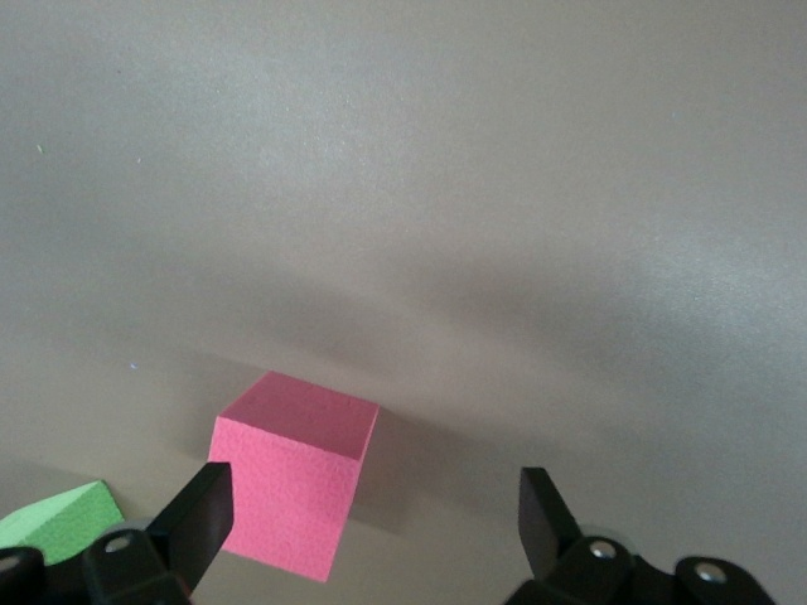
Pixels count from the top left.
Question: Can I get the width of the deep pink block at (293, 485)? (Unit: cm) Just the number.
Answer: 6.1

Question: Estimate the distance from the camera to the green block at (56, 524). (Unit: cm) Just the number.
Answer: 24.0

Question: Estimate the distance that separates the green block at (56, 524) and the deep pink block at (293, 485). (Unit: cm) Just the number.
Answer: 14.0

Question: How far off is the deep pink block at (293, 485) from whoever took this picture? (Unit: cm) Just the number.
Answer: 19.7

